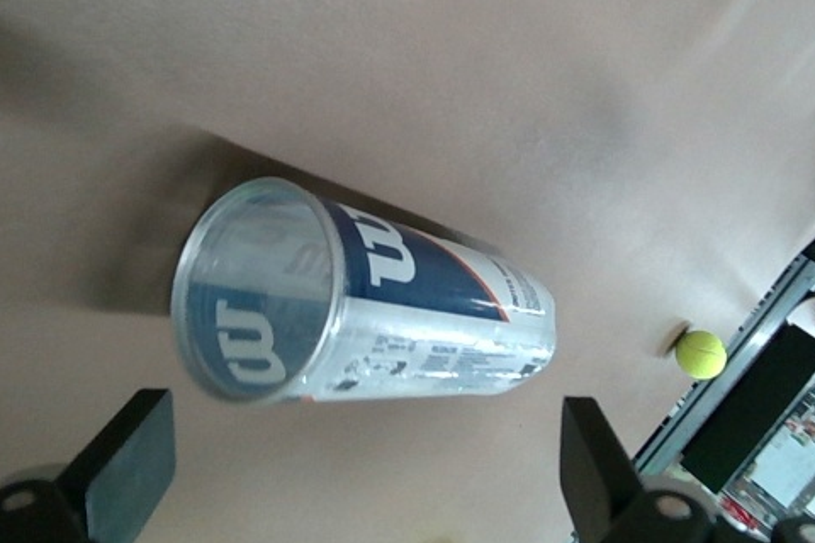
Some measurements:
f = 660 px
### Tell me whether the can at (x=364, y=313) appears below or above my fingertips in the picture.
Above

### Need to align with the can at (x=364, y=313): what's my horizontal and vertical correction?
Left by 0.5 centimeters, then up by 1.3 centimeters

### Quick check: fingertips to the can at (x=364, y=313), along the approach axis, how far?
About 6.0 centimeters

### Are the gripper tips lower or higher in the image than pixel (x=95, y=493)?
Higher

